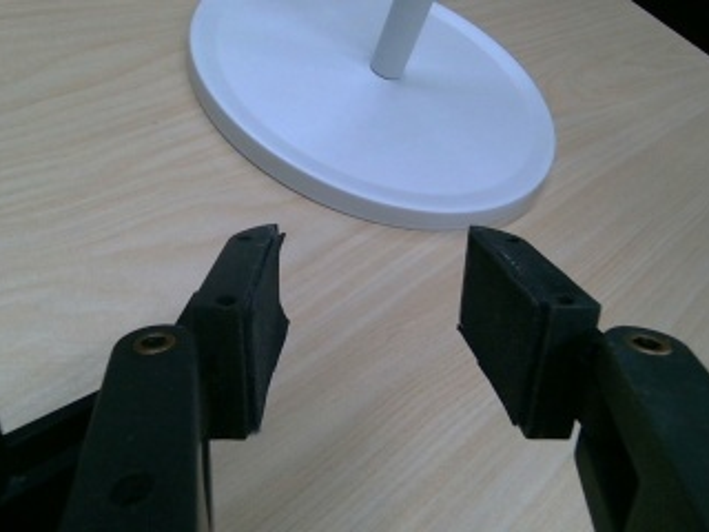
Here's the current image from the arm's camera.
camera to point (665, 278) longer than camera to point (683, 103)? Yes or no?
no
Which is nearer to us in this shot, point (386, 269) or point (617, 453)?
point (617, 453)
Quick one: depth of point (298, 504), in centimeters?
14.2
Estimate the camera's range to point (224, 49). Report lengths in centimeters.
23.5
